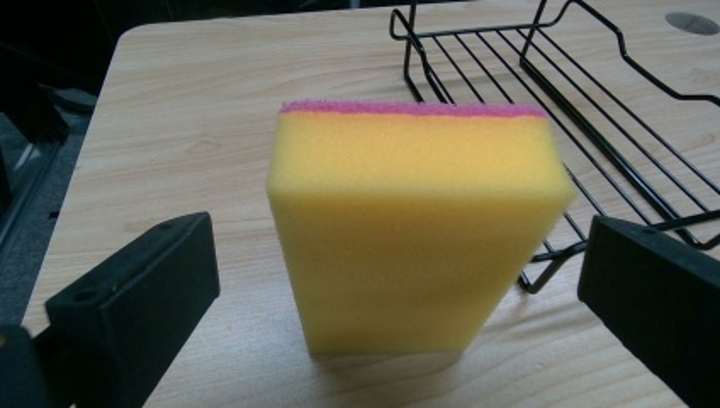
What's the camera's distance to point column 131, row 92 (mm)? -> Its depth is about 272 mm.
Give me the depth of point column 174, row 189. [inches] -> That's 8.5 in.
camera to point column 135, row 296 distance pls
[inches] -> The depth is 2.4 in.
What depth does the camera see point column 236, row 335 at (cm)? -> Roughly 16.6 cm from the viewpoint.
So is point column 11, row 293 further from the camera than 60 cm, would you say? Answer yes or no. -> yes
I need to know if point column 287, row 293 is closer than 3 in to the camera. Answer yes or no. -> no
